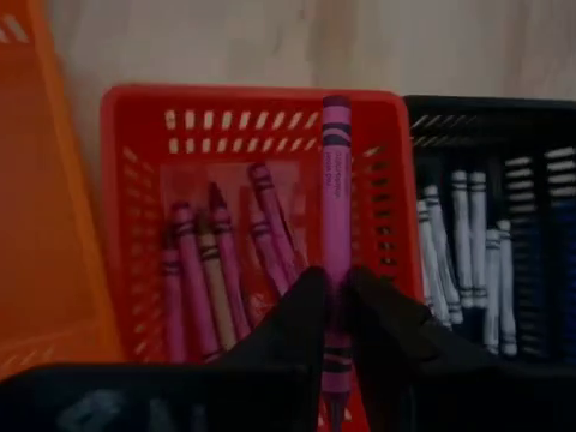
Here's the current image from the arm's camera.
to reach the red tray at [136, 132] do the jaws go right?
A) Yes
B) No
B) No
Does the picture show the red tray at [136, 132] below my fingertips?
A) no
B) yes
A) no
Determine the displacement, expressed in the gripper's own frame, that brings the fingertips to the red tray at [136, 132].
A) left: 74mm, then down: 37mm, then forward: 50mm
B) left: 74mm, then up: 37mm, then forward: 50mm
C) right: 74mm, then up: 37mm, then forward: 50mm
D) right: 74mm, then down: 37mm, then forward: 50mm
B) left: 74mm, then up: 37mm, then forward: 50mm
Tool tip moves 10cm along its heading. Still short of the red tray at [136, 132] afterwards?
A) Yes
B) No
B) No
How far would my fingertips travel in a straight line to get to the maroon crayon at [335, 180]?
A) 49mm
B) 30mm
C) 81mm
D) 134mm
B) 30mm
